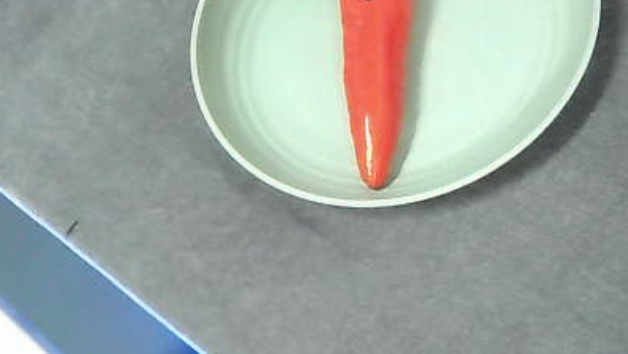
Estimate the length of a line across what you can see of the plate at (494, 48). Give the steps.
True span ≈ 19.3 cm
Opposite edges: (190, 56), (590, 56)
Span in the image = 590 − 190 = 400 px
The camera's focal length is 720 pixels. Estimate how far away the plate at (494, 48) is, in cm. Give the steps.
Depth = focal length × true span ÷ span in the image = 720 × 19.3 ÷ 400 = 34.7 cm
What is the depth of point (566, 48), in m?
0.334
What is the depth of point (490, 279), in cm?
32.9
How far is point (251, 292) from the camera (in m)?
0.358
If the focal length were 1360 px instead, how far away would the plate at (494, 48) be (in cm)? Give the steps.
Depth = focal length × true span ÷ span in the image = 1360 × 19.3 ÷ 400 = 65.6 cm
